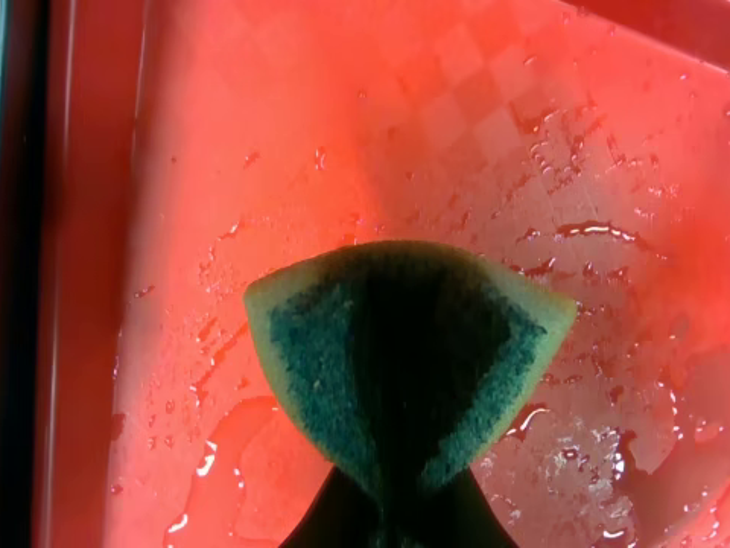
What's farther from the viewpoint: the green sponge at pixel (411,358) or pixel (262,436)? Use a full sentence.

Between the green sponge at pixel (411,358) and pixel (262,436), the one lying at greater depth is pixel (262,436).

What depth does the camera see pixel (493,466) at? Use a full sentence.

Seen from the camera, pixel (493,466) lies at a depth of 17.8 cm.

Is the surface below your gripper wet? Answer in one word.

Yes

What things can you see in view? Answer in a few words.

A sponge, a red tray, water drops and dark gripper fingers

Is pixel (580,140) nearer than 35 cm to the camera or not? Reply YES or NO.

YES

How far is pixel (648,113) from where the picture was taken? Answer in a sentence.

The distance between the camera and pixel (648,113) comes out to 14.7 cm.

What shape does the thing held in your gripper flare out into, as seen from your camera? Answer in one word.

Fan

